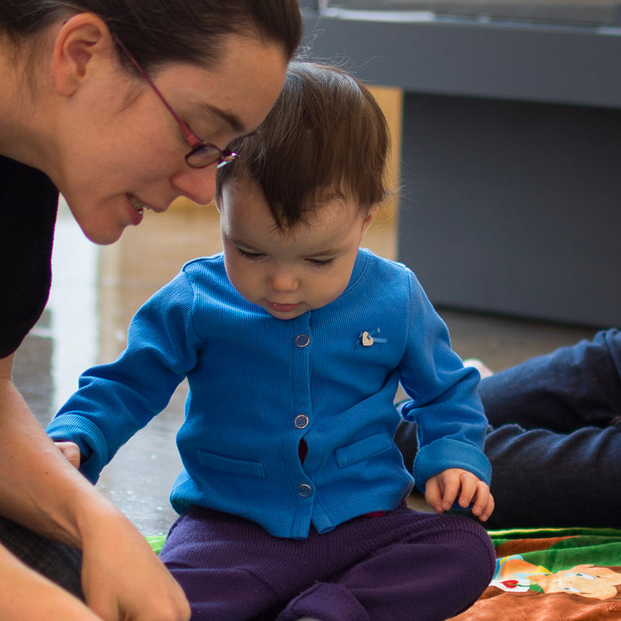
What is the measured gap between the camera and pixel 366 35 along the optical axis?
9.72ft

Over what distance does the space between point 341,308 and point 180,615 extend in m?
0.39

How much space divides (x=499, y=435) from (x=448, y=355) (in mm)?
412

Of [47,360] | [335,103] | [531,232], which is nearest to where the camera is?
[335,103]

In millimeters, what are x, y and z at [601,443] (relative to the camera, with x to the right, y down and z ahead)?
(371, 170, 1721)

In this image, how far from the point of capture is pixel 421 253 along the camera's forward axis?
10.2ft

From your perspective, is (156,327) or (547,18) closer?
(156,327)

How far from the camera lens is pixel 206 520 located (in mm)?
1320

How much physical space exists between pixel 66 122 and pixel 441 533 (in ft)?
1.73

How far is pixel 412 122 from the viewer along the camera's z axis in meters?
3.11

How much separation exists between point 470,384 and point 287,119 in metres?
0.34

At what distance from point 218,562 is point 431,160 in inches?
76.4

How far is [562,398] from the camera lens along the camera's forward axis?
1853 mm

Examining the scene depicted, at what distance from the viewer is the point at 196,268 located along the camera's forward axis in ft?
4.46

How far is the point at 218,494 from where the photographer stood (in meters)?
1.32

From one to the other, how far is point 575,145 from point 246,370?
1.67 metres

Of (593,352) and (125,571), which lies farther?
(593,352)

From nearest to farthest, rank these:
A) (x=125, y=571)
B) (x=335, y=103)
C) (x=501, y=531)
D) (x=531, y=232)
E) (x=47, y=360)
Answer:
(x=125, y=571) → (x=335, y=103) → (x=501, y=531) → (x=47, y=360) → (x=531, y=232)

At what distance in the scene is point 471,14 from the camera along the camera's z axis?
2878 mm

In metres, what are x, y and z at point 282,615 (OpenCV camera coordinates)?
(-0.03, 0.28, 1.23)

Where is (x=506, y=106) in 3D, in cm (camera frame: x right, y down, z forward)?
(42, -44, 296)

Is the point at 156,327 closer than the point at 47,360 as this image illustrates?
Yes

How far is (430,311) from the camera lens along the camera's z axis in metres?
1.38
